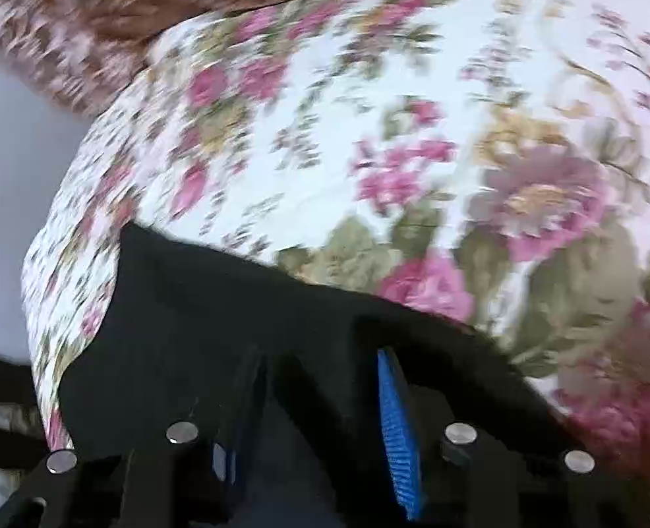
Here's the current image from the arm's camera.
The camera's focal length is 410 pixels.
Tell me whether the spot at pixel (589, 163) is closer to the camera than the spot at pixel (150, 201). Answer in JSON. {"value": true}
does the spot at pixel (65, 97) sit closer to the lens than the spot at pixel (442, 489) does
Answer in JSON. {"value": false}
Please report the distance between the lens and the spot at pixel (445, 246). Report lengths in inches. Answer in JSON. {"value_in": 6.5}
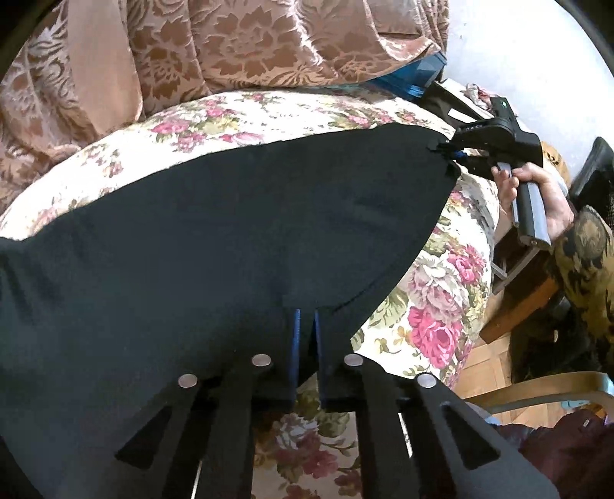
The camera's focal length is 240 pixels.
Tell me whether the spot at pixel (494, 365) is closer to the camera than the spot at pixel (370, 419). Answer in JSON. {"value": false}
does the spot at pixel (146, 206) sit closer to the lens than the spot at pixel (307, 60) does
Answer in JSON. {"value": true}
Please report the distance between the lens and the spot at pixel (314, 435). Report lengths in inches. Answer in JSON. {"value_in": 3.8}
